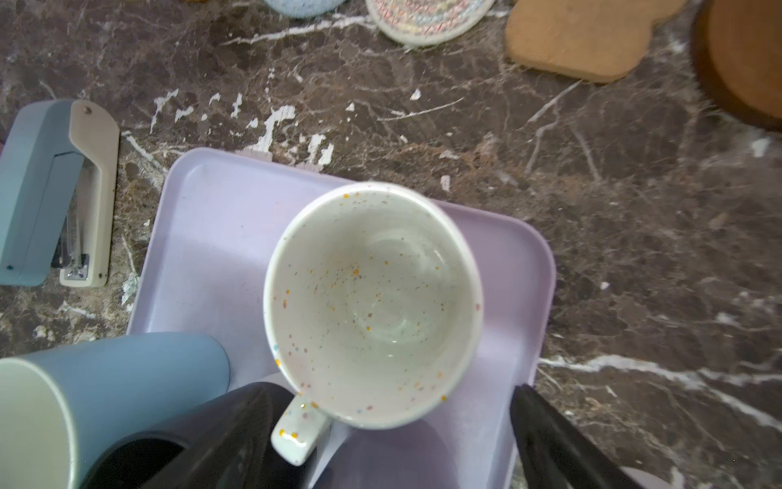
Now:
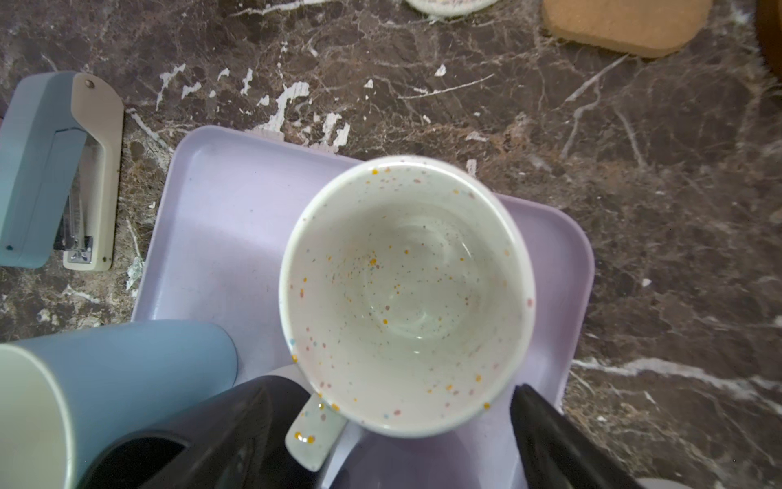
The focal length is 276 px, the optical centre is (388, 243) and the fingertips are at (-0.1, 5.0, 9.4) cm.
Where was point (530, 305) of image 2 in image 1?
[478, 309]
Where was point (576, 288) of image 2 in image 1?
[541, 292]
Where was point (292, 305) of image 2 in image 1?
[275, 315]
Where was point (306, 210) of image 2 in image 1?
[287, 230]
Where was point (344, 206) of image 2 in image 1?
[322, 225]
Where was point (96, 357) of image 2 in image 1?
[97, 367]
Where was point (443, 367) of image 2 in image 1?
[415, 368]
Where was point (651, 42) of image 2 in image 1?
[600, 69]
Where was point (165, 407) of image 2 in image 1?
[162, 411]
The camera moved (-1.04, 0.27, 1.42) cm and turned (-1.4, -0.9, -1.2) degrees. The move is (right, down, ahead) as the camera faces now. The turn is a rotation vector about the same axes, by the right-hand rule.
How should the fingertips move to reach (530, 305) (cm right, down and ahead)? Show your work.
In image 1: (478, 309)
Lens distortion: small
With the camera's turn undone = (478, 309) rotated by (1.4, 0.9, 1.2) degrees = (481, 304)
Disparity in x = 481 − 530 = -49 px
Pixels from centre = 481 − 388 = 93 px
Depth = (focal length × move right − pixels from centre × move ahead) ÷ disparity = (276 × (-1.04) − 93 × 1.42) ÷ (-49) = (-287.04 − 132.06) ÷ (-49) = -419.1 ÷ (-49) = 8.6 cm
Right of the camera = (x − centre x) × depth ÷ focal length = (530 − 388) × 8.6 ÷ 276 = 4.4 cm
Down from the camera = (y − centre y) × depth ÷ focal length = (305 − 243) × 8.6 ÷ 276 = 1.9 cm
From the fingertips = (right, down, depth) − fingertips = (4.4, 1.9, 8.6) − (-0.1, 5.0, 9.4) = (4.5, -3.1, -0.8) cm
Is that point where the fingertips would close? no
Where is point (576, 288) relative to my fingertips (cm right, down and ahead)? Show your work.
In image 1: (541, 292)
Lens distortion: small
With the camera's turn undone = (541, 292) rotated by (1.4, 0.9, 1.2) degrees = (545, 289)
Disparity in x = 545 − 576 = -31 px
Pixels from centre = 545 − 388 = 157 px
Depth = (focal length × move right − pixels from centre × move ahead) ÷ disparity = (276 × (-1.04) − 157 × 1.42) ÷ (-31) = (-287.04 − 222.94) ÷ (-31) = -509.98 ÷ (-31) = 16.5 cm
Right of the camera ≈ 11.3 cm
Down from the camera ≈ 2.5 cm
From the fingertips = (right, down, depth) − fingertips = (11.3, 2.5, 16.5) − (-0.1, 5.0, 9.4) = (11.4, -2.5, 7.1) cm
Is that point where the fingertips would close? no
